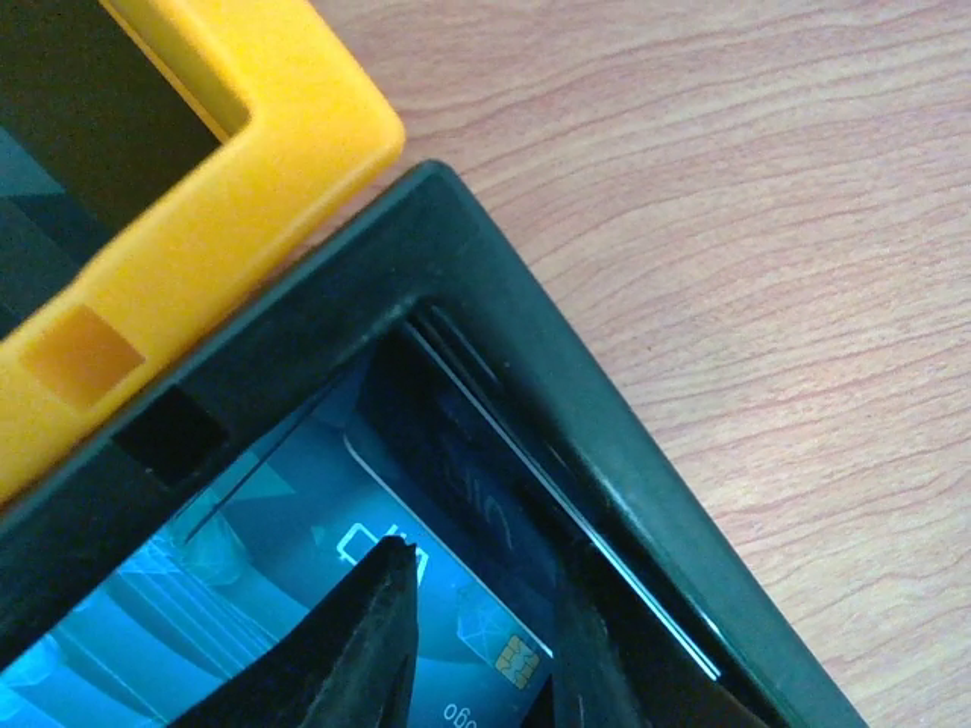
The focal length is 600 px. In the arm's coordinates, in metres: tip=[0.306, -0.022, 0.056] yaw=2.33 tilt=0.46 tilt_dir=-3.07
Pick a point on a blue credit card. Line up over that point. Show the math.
Blue credit card: pixel (228, 577)
Going straight down, the gripper lands at: (433, 472)
Gap right in the image ≈ -0.045 m
Gap up in the image ≈ -0.014 m
Image right, in the arm's axes = (cos(yaw), sin(yaw)) = (cos(2.33), sin(2.33)) = (-0.688, 0.725)
Image up, in the arm's axes = (-sin(yaw), cos(yaw)) = (-0.725, -0.688)
Move = gap right × image right + gap up × image up = -0.045 × (-0.688, 0.725) + (-0.014) × (-0.725, -0.688) = (0.041, -0.023) m
Target = tip + move = (0.306, -0.022) + (0.041, -0.023) = (0.347, -0.045) m
Distance to move = √(0.041² + (-0.023)²) = 0.047 m
Lined up before moving (within 0.02 m)? 0.047 ≥ 0.02, so no
